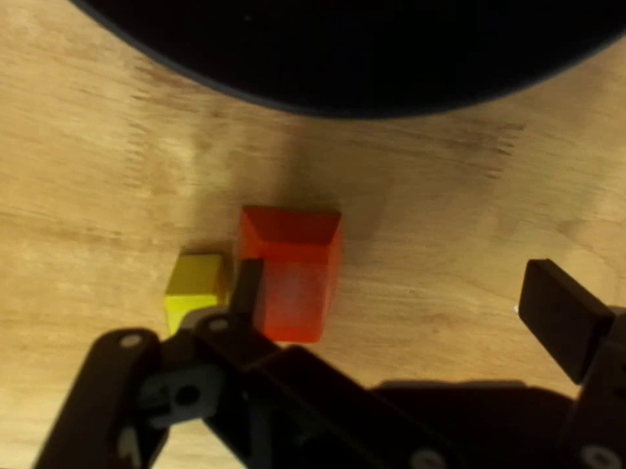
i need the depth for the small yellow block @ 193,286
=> 17 centimetres.
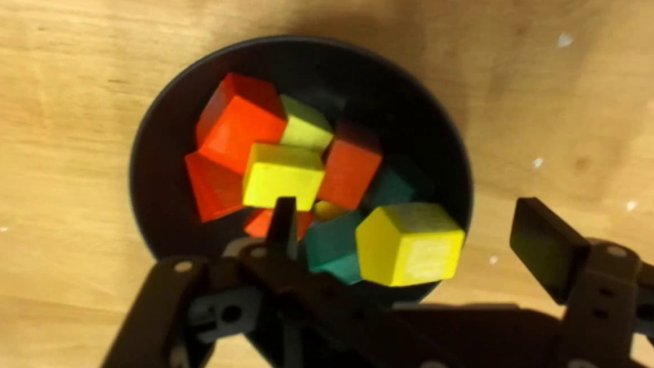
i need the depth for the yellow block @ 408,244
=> 19 centimetres.
